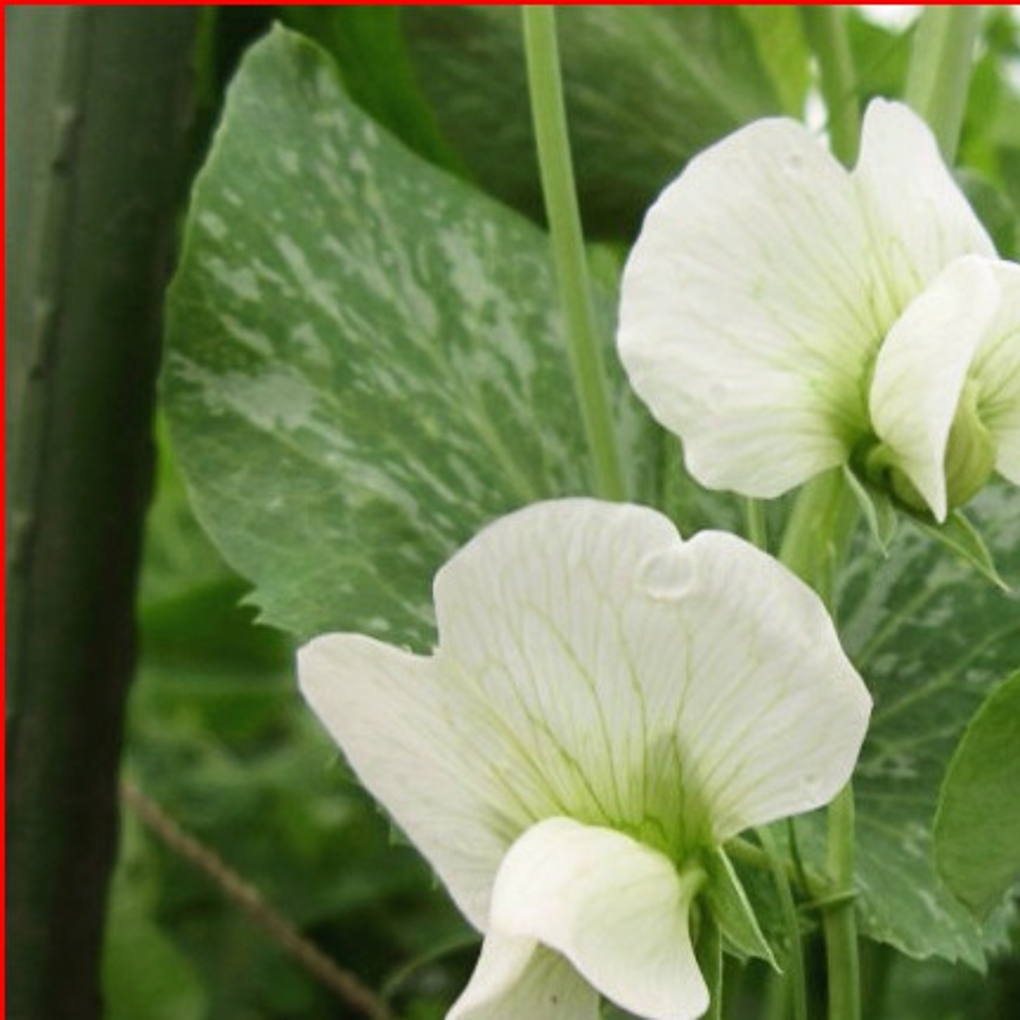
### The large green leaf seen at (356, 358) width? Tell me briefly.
About 0.047m across.

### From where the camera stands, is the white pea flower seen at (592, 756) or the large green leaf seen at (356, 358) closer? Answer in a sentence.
It's the white pea flower.

